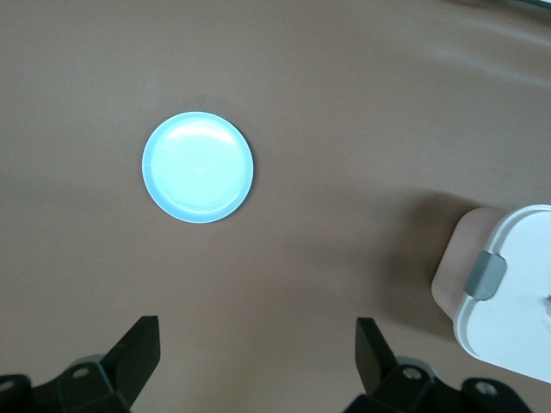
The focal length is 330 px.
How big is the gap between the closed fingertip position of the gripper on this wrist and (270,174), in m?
0.434

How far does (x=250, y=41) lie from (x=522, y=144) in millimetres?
497

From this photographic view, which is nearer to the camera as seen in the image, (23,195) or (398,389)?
(398,389)

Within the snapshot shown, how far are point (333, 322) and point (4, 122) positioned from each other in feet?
2.213

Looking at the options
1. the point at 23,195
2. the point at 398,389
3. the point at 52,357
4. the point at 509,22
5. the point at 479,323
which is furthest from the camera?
the point at 52,357

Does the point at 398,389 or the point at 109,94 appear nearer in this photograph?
the point at 398,389

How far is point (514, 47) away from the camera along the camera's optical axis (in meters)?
0.548

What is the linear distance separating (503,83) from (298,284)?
0.492m

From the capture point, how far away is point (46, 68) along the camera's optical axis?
0.548 m

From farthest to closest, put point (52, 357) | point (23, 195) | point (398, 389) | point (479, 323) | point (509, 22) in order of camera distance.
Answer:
point (52, 357), point (23, 195), point (509, 22), point (479, 323), point (398, 389)

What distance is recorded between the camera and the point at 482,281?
449mm

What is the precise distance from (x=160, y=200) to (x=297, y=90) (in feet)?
0.977

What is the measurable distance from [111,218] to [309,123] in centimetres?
38.5

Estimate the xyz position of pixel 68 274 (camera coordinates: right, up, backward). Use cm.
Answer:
(-38.4, -11.7, -60.5)

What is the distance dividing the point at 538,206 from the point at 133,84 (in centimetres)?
63.6

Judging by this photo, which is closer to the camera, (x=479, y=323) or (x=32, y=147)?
(x=479, y=323)

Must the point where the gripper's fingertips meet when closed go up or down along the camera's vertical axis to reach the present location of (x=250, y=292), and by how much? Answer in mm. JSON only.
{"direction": "down", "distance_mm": 90}

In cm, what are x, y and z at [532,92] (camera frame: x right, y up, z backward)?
(43.0, 19.9, -56.0)

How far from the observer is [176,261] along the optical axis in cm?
60.3

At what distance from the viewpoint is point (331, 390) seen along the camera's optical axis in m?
0.648

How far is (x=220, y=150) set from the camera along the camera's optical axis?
1.853 ft

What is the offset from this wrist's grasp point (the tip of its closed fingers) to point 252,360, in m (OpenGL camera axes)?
(-0.039, -0.225, -0.472)

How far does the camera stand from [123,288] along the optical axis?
61.1 cm

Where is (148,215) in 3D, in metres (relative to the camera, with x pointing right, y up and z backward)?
(-0.230, -0.010, -0.589)

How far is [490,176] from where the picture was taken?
583 mm

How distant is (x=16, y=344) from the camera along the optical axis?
2.056 ft

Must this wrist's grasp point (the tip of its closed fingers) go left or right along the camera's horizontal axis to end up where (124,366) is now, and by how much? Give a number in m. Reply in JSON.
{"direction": "left", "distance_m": 0.044}
